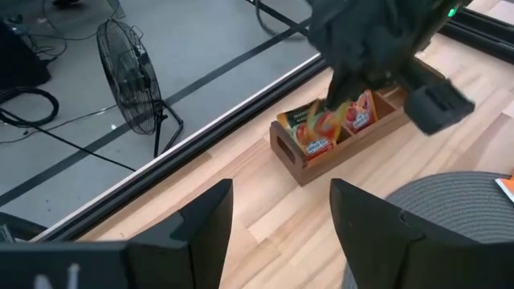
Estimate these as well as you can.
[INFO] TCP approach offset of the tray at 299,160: 187 millimeters.
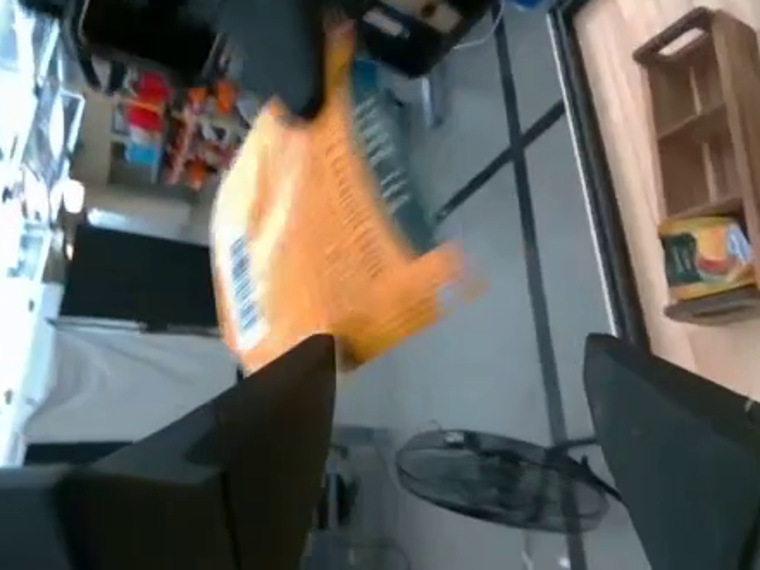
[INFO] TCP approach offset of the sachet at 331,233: 8 millimeters.
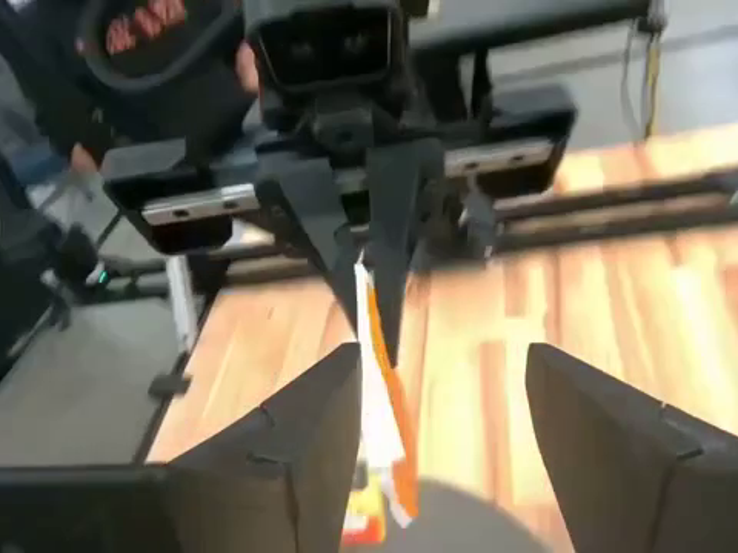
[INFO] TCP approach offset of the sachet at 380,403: 24 millimeters.
